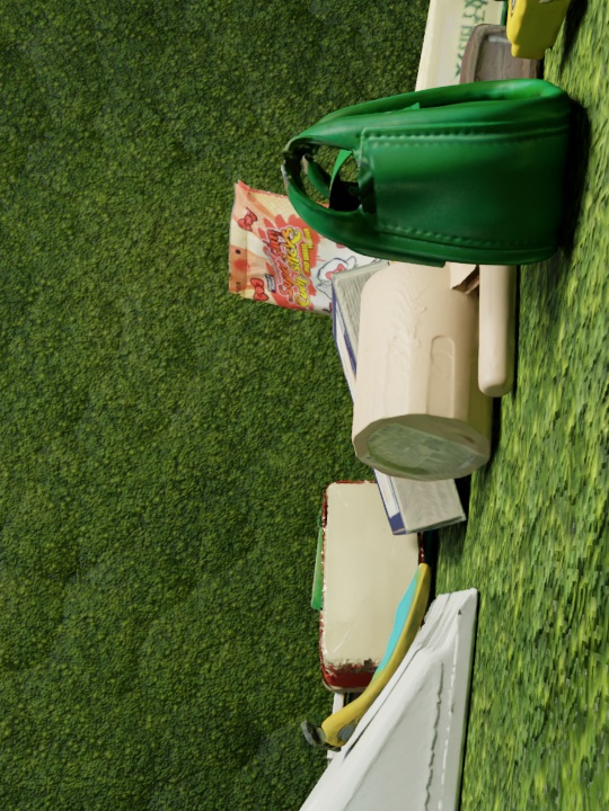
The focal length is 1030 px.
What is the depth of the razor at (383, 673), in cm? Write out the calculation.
Opposite edges: (429, 577), (308, 743)
True size parallel to the image plane ≈ 13.2 cm
Size in pixels = sqrt((429 - 308)^2 + (743 - 577)^2) = 205 px
Depth = focal length * true size / size in pixels = 1030 * 13.2 / 205 = 66.3 cm
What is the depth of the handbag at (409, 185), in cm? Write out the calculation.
Opposite edges: (282, 172), (568, 165)
True size parallel to the image plane ≈ 12.5 cm
Size in pixels = sqrt((568 - 282)^2 + (172 - 165)^2) = 286 px
Depth = focal length * true size / size in pixels = 1030 * 12.5 / 286 = 45.0 cm
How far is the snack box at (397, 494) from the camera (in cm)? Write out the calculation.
Opposite edges: (350, 269), (430, 531)
True size parallel to the image plane ≈ 20.1 cm
Size in pixels = sqrt((430 - 350)^2 + (531 - 269)^2) = 274 px
Depth = focal length * true size / size in pixels = 1030 * 20.1 / 274 = 75.6 cm
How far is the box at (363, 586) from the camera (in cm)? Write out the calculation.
Opposite edges: (364, 480), (359, 692)
True size parallel to the image plane ≈ 17.5 cm
Size in pixels = sqrt((364 - 359)^2 + (692 - 480)^2) = 212 px
Depth = focal length * true size / size in pixels = 1030 * 17.5 / 212 = 85.0 cm
